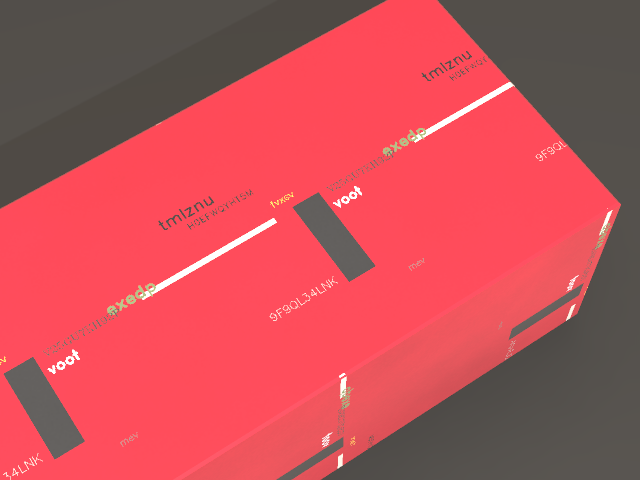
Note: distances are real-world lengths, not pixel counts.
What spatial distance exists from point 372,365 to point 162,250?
6.1 cm

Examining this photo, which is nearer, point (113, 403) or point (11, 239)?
point (113, 403)

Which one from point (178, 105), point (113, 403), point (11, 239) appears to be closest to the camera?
point (113, 403)

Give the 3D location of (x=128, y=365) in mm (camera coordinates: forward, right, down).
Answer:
(319, -46, 30)

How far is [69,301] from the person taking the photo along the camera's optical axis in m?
0.327

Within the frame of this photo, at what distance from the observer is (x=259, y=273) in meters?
0.331

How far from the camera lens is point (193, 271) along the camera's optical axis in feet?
1.086

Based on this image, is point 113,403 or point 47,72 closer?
point 113,403

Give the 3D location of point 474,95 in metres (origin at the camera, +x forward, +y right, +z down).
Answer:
(0.357, 0.042, -0.039)

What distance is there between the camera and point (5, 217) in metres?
0.338

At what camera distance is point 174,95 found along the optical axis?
439 mm

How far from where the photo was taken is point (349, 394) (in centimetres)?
33.0

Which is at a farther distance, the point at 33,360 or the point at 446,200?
the point at 446,200

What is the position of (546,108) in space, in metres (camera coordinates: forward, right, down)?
(0.436, 0.075, -0.044)

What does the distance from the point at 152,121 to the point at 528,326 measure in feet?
0.469

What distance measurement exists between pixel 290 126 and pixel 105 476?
106mm

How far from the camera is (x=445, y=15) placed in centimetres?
37.0

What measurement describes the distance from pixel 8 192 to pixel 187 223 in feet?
0.350

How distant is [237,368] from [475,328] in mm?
69

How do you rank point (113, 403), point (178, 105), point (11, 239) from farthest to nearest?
point (178, 105), point (11, 239), point (113, 403)

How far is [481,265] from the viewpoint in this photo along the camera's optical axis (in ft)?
1.089

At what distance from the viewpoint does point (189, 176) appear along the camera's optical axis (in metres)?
0.344

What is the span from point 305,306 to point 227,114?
0.200 feet
